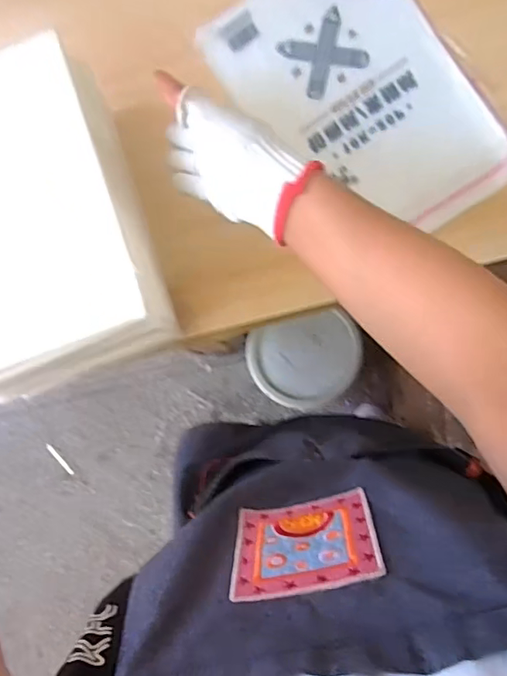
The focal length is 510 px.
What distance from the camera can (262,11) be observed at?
23.48 inches

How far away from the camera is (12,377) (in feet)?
1.427

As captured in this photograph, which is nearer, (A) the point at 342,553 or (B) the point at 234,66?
(A) the point at 342,553

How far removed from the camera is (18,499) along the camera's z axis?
4.524ft

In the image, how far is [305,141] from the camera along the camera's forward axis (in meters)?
0.585

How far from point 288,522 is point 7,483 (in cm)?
133.8

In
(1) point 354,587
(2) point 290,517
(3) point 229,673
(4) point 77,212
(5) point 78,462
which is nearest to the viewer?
(3) point 229,673

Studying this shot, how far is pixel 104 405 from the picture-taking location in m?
1.408

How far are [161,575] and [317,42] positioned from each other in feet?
1.822

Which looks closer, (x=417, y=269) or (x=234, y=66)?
(x=417, y=269)

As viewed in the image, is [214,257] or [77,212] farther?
[214,257]

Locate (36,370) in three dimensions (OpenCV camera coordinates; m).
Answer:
(-0.193, 0.031, 0.443)

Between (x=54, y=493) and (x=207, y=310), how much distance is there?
3.528 feet

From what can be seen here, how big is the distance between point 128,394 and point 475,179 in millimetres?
1077

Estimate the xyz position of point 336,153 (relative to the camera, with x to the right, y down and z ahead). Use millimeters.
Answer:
(85, -190, 581)

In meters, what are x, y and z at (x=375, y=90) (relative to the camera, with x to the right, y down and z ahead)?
(0.123, -0.250, 0.578)

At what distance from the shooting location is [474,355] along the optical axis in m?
0.318

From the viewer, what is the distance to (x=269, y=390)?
3.849 ft

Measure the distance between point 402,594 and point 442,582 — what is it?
0.062ft

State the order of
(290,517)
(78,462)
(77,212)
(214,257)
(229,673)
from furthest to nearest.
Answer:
(78,462), (214,257), (77,212), (290,517), (229,673)

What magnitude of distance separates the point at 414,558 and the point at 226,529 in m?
0.116

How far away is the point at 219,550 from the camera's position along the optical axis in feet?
0.948

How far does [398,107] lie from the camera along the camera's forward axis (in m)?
0.576
